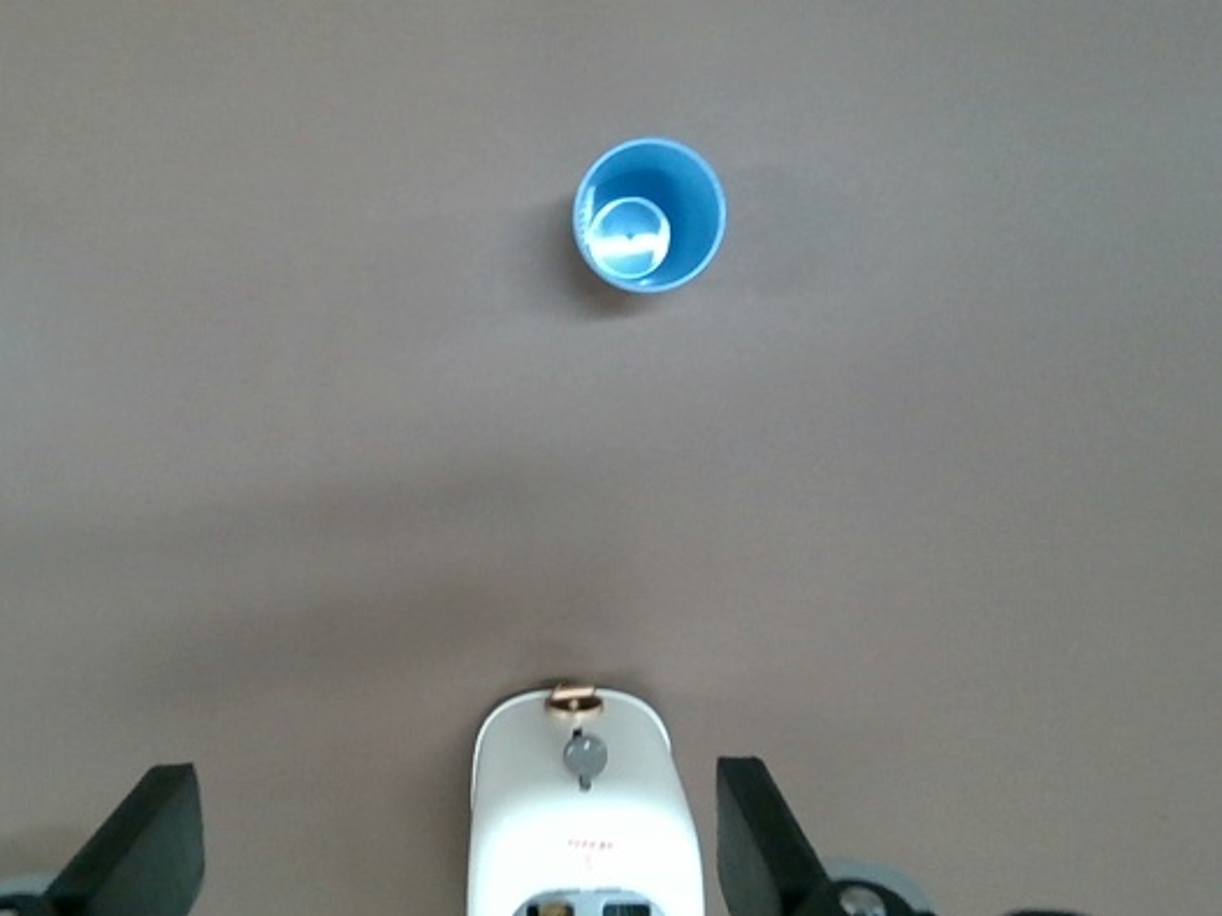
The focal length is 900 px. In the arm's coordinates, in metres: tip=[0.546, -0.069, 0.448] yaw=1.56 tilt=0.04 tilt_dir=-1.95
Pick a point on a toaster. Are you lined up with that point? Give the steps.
Toaster: at (571, 868)
Spot straight below the gripper: (523, 471)
Offset right in the picture ≈ 0.027 m
Offset up in the picture ≈ -0.196 m
Picture right, in the arm's axes = (cos(yaw), sin(yaw)) = (cos(1.56), sin(1.56)) = (0.011, 1.000)
Picture up, in the arm's axes = (-sin(yaw), cos(yaw)) = (-1.000, 0.011)
Move = offset right × picture right + offset up × picture up = 0.027 × (0.011, 1.000) + (-0.196) × (-1.000, 0.011) = (0.196, 0.025) m
Goal = tip + move = (0.546, -0.069) + (0.196, 0.025) = (0.742, -0.044) m
Distance to move = √(0.196² + 0.025²) = 0.198 m
Lined up (within 0.02 m)? 0.198 ≥ 0.02, so no
